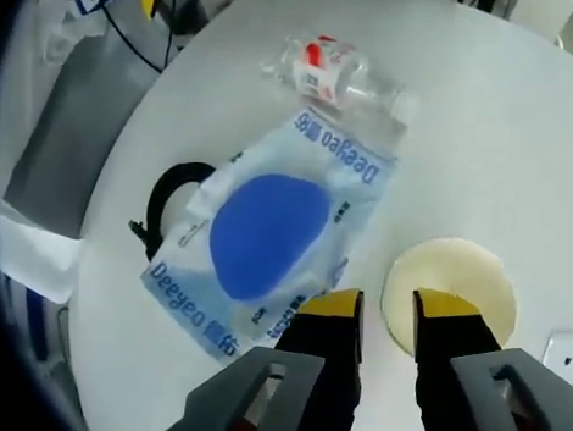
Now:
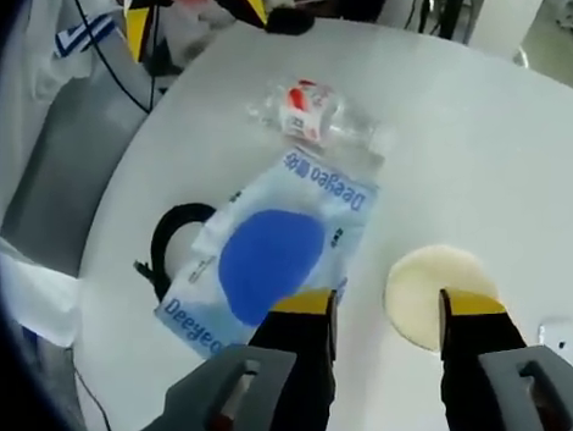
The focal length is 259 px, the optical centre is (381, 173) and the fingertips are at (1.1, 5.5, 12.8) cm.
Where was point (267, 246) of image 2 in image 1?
[266, 213]
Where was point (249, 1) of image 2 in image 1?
out of view
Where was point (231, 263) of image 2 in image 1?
[224, 228]
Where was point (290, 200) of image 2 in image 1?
[296, 165]
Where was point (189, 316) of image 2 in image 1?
[174, 283]
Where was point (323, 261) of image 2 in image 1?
[325, 237]
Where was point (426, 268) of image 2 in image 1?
[443, 261]
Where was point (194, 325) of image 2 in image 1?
[178, 293]
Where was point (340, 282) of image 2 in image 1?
[341, 263]
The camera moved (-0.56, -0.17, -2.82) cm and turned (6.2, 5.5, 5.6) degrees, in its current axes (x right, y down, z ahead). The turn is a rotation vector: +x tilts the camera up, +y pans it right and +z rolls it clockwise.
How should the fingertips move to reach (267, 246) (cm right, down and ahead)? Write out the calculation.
Match in image 1: (266, 213)
Lens distortion: too large to triangulate
Depth by eye ≈ 19.5 cm
Right of the camera ≈ -9.5 cm
Down from the camera ≈ 6.0 cm
From the fingertips = (right, down, depth) - fingertips = (-9.5, 6.0, 19.5) - (1.1, 5.5, 12.8) = (-10.6, 0.5, 6.7) cm
Would the fingertips close on that exact spot? no
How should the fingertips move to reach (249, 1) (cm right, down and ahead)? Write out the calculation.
Match in image 1: out of view, so can't triangulate
Depth by eye ≈ 16.8 cm
Right of the camera ≈ -11.6 cm
Down from the camera ≈ -15.1 cm
From the fingertips = (right, down, depth) - fingertips = (-11.6, -15.1, 16.8) - (1.1, 5.5, 12.8) = (-12.7, -20.6, 4.0) cm
Would the fingertips close on that exact spot? no
